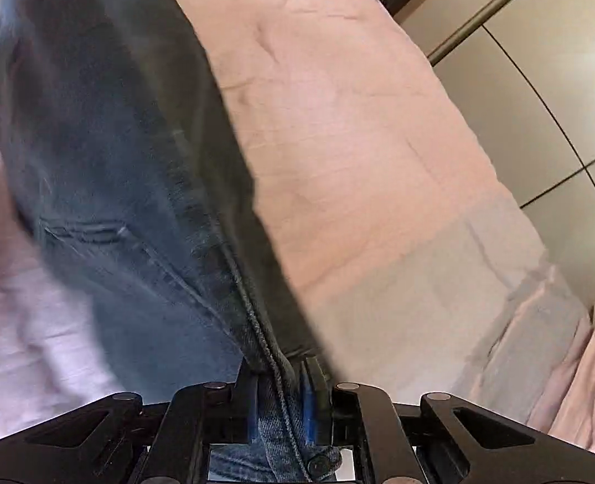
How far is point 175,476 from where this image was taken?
5.7 cm

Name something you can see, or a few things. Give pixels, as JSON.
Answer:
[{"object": "jeans", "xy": [104, 134]}, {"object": "bed", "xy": [365, 79]}]

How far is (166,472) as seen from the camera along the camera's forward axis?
5.8 cm

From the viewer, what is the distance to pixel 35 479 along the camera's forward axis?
1.96 inches

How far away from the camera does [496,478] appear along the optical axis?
0.055 metres

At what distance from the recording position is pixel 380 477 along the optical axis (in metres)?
0.059

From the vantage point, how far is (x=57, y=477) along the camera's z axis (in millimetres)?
52
